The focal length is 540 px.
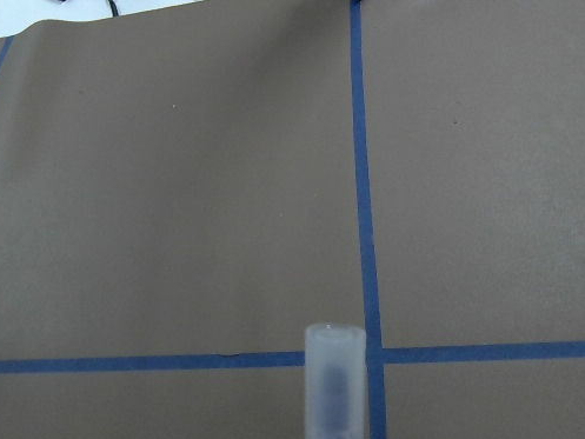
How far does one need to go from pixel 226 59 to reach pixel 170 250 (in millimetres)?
212

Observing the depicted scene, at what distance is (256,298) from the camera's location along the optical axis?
380 millimetres

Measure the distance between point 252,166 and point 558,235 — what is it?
0.232 m

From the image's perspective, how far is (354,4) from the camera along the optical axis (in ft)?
1.737

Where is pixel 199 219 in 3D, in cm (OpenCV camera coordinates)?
(-7.4, 0.0, 42.9)

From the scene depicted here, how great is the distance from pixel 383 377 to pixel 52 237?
0.295 metres

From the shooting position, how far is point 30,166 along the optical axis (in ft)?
1.656

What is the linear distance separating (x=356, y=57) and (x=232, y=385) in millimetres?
306

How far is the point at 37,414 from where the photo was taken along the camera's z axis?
36.6 centimetres

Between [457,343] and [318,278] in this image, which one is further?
[318,278]

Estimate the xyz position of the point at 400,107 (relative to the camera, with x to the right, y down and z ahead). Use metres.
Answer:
(0.089, -0.092, 0.448)

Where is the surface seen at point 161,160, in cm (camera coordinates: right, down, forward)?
(-11.4, -5.1, 47.3)

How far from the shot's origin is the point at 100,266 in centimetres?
42.4

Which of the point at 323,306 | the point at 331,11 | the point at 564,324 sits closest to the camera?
the point at 564,324

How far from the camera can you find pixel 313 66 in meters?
0.496

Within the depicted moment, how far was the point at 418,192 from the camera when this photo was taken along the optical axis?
400mm

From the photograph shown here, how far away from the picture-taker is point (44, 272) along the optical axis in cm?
43.3

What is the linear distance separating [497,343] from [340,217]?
138 millimetres

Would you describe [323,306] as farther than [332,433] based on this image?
Yes

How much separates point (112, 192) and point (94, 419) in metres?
0.192

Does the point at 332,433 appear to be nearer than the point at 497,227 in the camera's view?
Yes

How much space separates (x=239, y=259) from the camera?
40.1 cm

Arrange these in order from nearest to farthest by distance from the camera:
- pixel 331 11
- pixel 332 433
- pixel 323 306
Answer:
pixel 332 433 → pixel 323 306 → pixel 331 11
